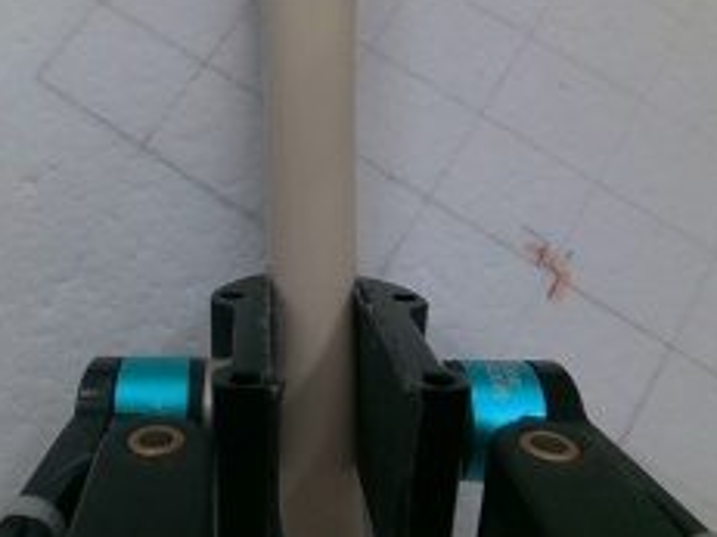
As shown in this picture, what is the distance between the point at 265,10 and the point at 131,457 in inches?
2.71

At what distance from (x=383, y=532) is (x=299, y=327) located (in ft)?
0.092

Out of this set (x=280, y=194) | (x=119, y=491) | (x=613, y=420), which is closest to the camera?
(x=119, y=491)

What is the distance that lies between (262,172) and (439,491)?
2.63 inches

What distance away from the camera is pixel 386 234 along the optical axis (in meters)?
0.120

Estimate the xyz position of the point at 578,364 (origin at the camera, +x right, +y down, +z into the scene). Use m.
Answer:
(0.036, 0.016, 0.120)

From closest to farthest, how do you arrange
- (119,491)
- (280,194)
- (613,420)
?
(119,491)
(280,194)
(613,420)

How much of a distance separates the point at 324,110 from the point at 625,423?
0.072 m

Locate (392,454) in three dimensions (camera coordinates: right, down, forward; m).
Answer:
(0.004, 0.021, 0.077)

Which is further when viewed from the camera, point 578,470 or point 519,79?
point 519,79

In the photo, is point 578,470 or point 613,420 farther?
point 613,420

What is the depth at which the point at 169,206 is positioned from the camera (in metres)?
0.115

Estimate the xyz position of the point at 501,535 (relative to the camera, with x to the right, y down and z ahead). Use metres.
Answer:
(0.014, 0.027, 0.070)

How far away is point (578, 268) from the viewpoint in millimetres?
125

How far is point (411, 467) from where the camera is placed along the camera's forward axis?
2.88 inches

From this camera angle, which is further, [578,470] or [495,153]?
[495,153]

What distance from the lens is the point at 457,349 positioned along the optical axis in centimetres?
11.7

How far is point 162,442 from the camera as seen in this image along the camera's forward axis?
0.217ft

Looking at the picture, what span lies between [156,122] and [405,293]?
58 mm

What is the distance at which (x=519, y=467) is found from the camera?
2.67 inches

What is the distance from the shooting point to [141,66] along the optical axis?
121mm

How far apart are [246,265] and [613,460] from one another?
6.4cm

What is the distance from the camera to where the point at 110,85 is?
11.9 centimetres
